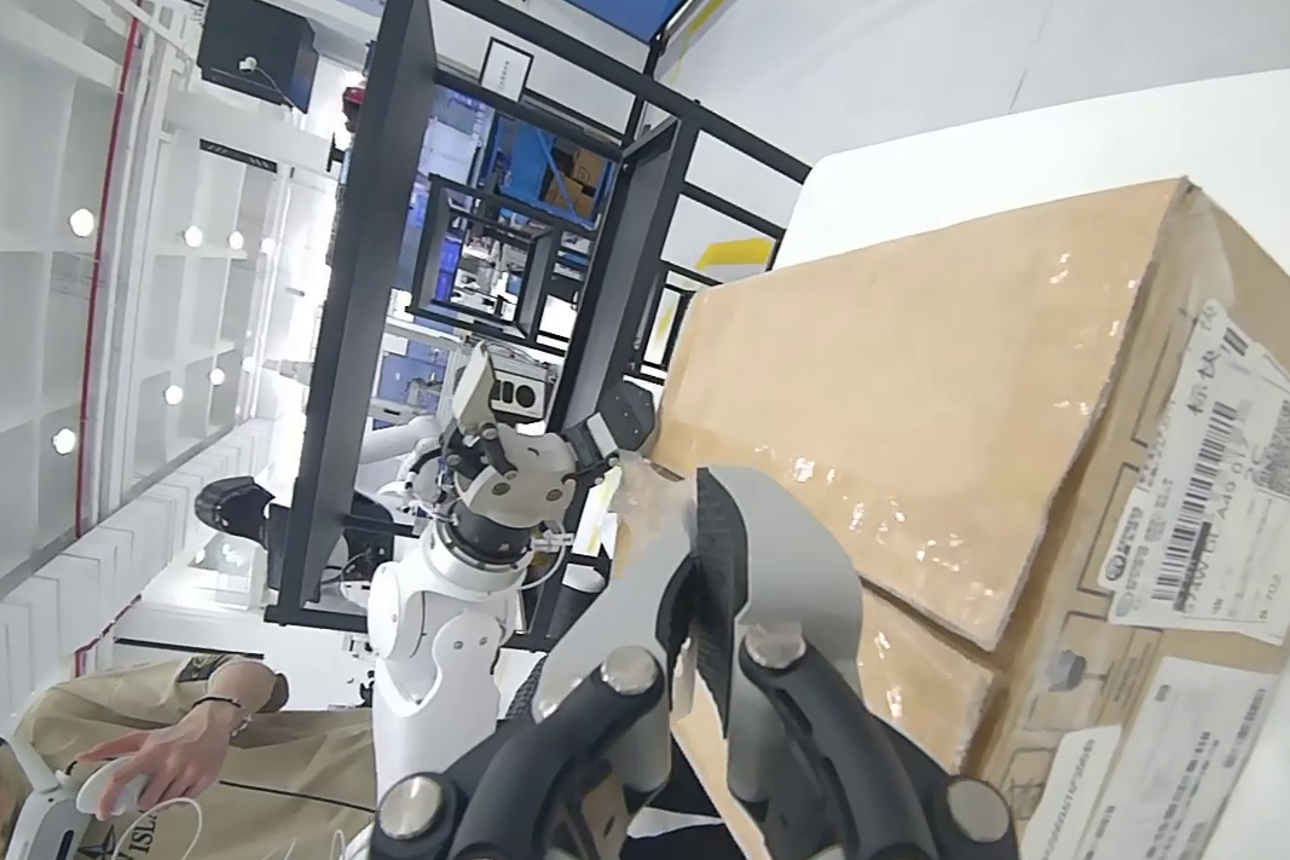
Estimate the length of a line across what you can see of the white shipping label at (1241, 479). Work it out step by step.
Physical span ≈ 8.3 cm
Endpoints: (1184, 629), (1285, 368)
Apparent span = √((1285 − 1184)² + (629 − 368)²) = 280 px
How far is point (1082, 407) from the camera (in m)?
0.139
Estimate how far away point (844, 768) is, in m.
0.069
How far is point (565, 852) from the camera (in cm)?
7.0
